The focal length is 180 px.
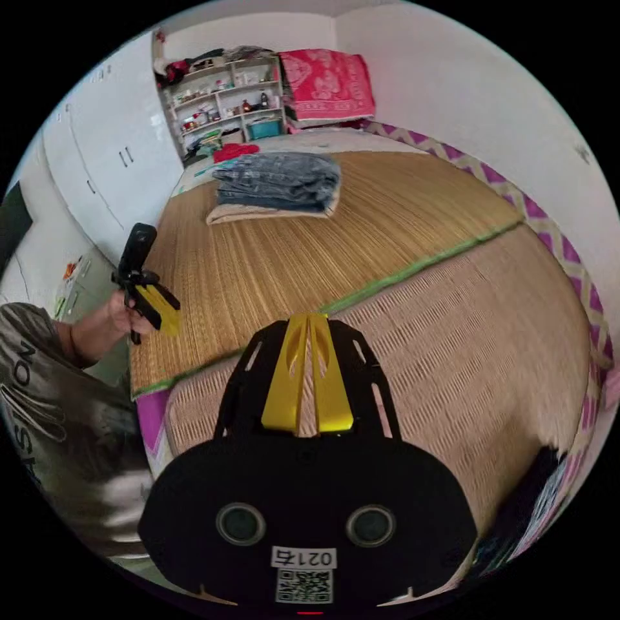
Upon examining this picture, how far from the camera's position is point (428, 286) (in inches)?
19.01

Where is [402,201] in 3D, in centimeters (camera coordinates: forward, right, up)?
(73.3, 45.0, 56.7)

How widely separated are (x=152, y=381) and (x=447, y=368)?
30.65 inches

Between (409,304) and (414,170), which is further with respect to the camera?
(414,170)

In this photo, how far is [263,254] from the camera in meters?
0.574

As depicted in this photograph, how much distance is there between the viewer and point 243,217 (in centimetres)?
70.3

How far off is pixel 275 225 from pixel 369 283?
0.432 m

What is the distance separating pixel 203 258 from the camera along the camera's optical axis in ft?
1.940

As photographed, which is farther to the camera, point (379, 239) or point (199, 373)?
point (379, 239)

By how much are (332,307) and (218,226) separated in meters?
0.641

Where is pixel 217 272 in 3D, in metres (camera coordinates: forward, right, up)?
(0.547, -0.307, 0.145)

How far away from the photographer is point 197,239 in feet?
2.153

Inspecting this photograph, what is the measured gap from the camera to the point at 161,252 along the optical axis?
656 mm

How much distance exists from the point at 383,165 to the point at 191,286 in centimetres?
153.3

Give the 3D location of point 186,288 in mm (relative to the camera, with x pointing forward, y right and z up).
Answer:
(529, -419, 96)

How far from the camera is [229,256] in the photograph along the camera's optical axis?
1.909ft

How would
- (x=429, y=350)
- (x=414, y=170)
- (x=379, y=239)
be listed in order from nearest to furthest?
(x=429, y=350)
(x=379, y=239)
(x=414, y=170)

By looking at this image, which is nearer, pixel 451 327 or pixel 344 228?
pixel 451 327

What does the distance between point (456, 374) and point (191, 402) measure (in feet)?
2.153

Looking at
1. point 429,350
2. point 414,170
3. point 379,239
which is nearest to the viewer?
point 429,350

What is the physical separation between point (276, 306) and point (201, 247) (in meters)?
0.453

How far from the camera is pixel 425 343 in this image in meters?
0.399

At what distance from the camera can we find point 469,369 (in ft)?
1.165
